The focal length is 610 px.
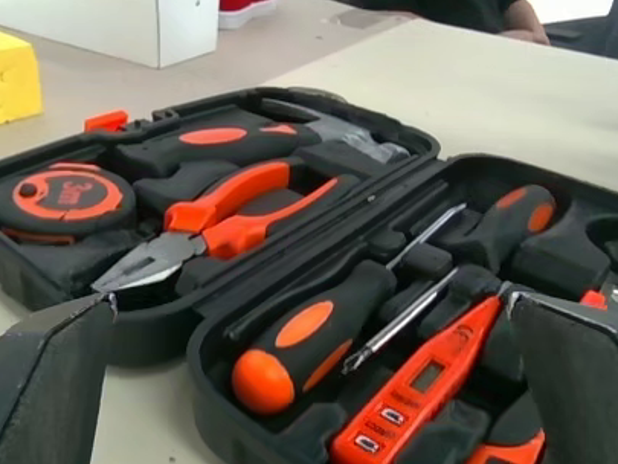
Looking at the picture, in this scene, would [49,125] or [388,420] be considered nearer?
[388,420]

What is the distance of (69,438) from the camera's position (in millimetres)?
75

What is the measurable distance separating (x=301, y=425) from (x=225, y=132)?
0.20 metres

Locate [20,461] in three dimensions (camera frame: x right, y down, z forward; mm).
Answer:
(-32, 25, 62)

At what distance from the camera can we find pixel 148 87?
486 millimetres

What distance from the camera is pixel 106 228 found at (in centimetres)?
24.7

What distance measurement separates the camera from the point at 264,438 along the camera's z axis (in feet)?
0.51

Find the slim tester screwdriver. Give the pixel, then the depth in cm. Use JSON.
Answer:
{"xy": [414, 389], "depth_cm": 18.8}

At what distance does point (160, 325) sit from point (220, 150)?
142 millimetres

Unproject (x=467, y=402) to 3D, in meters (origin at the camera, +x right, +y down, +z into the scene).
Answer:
(0.052, 0.056, 0.199)

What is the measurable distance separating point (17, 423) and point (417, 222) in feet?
0.82

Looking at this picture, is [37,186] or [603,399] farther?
[37,186]

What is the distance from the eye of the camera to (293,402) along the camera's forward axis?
19.3cm

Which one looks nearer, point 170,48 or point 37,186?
point 37,186

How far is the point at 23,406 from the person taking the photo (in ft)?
0.21

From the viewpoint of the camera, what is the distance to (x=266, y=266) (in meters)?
0.23

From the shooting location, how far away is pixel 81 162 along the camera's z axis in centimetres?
29.5

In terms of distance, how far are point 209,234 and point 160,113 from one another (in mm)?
134
